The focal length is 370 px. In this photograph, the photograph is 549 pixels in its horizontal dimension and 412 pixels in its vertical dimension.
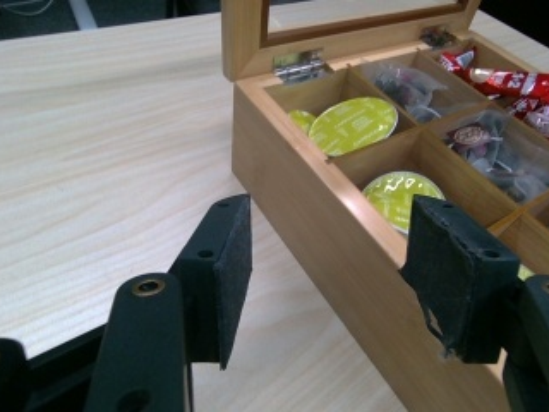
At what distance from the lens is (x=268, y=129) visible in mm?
204

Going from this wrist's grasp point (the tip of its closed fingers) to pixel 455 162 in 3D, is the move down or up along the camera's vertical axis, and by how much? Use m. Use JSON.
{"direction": "up", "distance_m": 0.031}

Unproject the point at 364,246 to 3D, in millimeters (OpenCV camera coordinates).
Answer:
(40, 18, 163)

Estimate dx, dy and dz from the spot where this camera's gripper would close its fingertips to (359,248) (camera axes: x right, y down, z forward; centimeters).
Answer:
(2.1, 1.2, 5.5)

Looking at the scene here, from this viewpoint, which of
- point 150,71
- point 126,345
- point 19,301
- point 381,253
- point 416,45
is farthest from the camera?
point 150,71

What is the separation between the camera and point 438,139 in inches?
7.98

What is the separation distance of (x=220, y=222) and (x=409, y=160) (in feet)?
0.538

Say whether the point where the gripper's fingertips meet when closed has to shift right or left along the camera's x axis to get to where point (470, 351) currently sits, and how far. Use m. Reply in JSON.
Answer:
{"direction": "right", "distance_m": 0.024}

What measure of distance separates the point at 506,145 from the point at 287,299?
0.166m

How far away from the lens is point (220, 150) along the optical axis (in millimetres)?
288

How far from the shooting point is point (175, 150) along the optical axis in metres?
0.283

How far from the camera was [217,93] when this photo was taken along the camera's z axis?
1.098 feet

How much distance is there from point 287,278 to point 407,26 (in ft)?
0.669

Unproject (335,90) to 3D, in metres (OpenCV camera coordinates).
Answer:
(0.042, -0.079, 0.250)

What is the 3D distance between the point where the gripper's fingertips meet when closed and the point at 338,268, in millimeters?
83

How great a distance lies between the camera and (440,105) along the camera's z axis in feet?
0.851

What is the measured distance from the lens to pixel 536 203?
17.8cm

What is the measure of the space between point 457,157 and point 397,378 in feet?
0.391

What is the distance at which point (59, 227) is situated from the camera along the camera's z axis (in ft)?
0.759

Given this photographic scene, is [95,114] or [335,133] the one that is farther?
[95,114]

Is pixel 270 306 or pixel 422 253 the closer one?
pixel 422 253

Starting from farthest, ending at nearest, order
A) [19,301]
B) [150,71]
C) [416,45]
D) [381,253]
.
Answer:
[150,71] → [416,45] → [19,301] → [381,253]

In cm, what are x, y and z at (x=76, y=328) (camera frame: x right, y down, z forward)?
(-10.0, 6.2, 19.4)

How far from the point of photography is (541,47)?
0.480m

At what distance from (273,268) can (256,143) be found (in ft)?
0.249

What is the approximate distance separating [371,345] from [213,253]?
0.143 metres

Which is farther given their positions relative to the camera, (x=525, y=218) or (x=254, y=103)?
(x=254, y=103)
